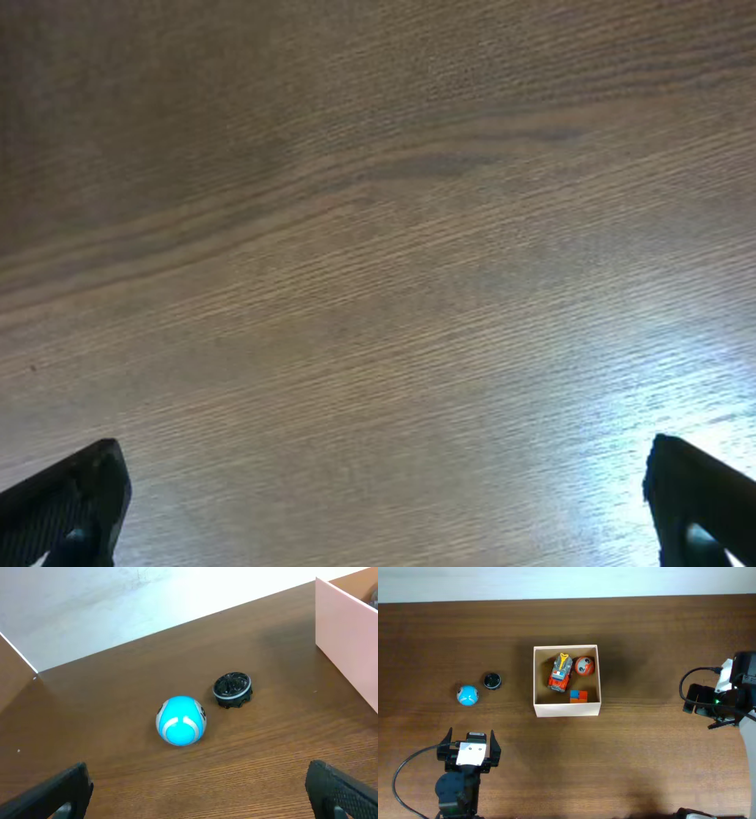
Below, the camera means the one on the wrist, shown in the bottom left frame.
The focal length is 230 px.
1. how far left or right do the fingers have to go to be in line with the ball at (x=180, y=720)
It comes to 0.9in to the left.
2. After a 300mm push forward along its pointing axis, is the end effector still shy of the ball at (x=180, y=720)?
nope
